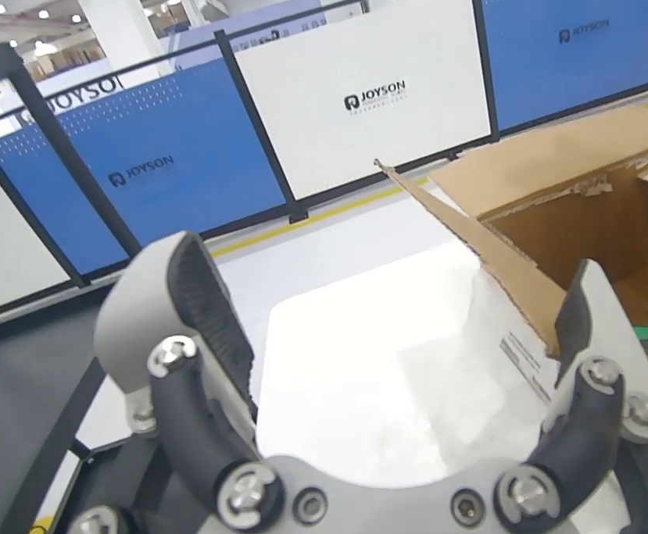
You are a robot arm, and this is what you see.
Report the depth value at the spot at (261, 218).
Looks like 263.4cm.

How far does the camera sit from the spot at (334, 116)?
I'd say 232.8cm.

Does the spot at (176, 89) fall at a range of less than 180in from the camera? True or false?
true

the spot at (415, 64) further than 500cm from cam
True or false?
false

